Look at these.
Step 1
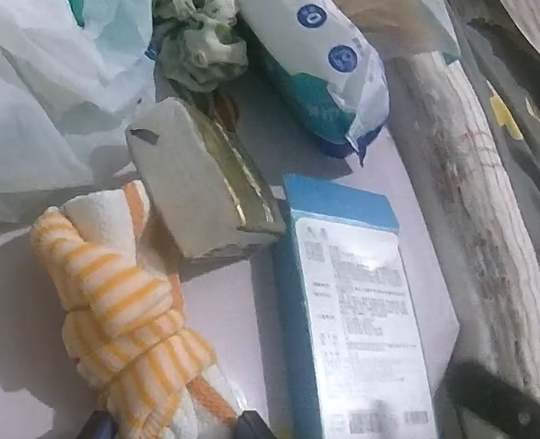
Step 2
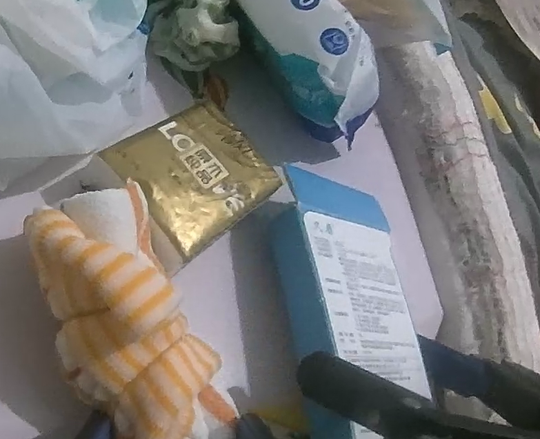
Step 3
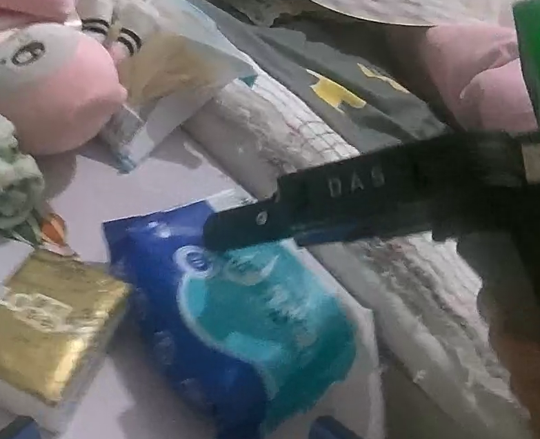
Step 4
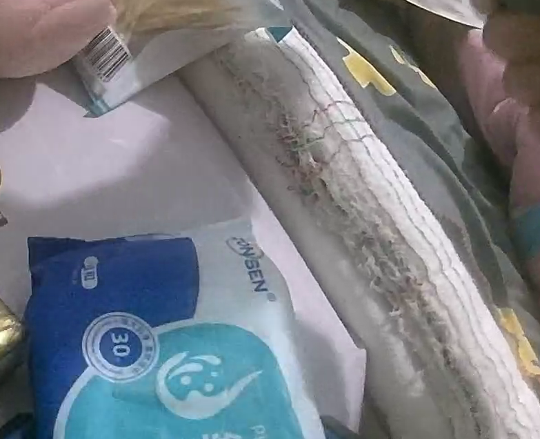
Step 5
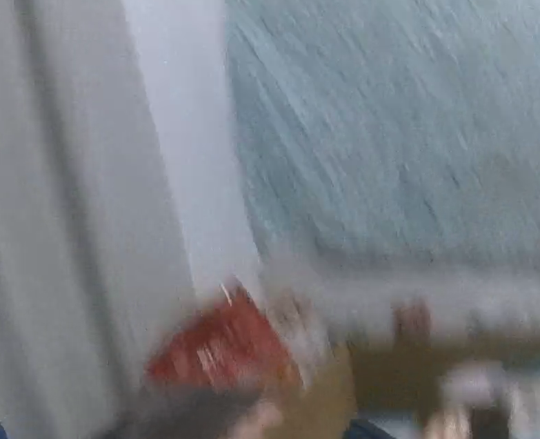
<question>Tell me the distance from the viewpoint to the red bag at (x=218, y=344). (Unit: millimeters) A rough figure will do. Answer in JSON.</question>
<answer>{"value_mm": 1484}</answer>
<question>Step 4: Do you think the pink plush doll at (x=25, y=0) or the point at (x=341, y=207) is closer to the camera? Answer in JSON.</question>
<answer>{"value": "pink plush doll at (x=25, y=0)"}</answer>
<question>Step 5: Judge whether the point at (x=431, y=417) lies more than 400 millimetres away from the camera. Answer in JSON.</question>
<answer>{"value": true}</answer>
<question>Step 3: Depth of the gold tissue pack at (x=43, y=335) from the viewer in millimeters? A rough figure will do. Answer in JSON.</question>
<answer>{"value_mm": 190}</answer>
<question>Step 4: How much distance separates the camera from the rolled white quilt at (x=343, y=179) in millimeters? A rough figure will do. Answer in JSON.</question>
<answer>{"value_mm": 277}</answer>
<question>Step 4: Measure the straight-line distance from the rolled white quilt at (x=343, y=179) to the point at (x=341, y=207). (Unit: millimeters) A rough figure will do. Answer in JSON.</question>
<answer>{"value_mm": 15}</answer>
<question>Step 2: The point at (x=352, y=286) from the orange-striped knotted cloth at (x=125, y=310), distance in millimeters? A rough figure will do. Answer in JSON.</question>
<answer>{"value_mm": 134}</answer>
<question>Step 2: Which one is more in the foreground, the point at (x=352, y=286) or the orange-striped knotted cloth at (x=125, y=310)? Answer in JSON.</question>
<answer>{"value": "orange-striped knotted cloth at (x=125, y=310)"}</answer>
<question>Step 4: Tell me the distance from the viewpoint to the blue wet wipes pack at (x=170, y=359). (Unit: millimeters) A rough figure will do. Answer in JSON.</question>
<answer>{"value_mm": 117}</answer>
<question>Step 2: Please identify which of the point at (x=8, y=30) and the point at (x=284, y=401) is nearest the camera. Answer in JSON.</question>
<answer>{"value": "point at (x=8, y=30)"}</answer>
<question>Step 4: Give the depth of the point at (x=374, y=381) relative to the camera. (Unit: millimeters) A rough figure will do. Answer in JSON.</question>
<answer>{"value_mm": 258}</answer>
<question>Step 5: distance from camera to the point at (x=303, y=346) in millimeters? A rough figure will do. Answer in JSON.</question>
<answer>{"value_mm": 1749}</answer>
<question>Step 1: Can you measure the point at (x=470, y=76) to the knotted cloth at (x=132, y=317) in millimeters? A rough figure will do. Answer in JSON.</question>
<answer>{"value_mm": 329}</answer>
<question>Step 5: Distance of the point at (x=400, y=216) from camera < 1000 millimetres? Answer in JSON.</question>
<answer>{"value": false}</answer>
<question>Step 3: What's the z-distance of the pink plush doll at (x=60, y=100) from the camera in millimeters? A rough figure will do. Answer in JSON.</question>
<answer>{"value_mm": 273}</answer>
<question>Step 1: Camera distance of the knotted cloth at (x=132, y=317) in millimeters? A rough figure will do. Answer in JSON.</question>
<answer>{"value_mm": 135}</answer>
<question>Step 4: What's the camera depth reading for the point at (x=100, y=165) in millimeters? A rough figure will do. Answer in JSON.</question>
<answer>{"value_mm": 230}</answer>
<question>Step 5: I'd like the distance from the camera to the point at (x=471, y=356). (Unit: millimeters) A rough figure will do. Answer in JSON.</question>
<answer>{"value_mm": 464}</answer>
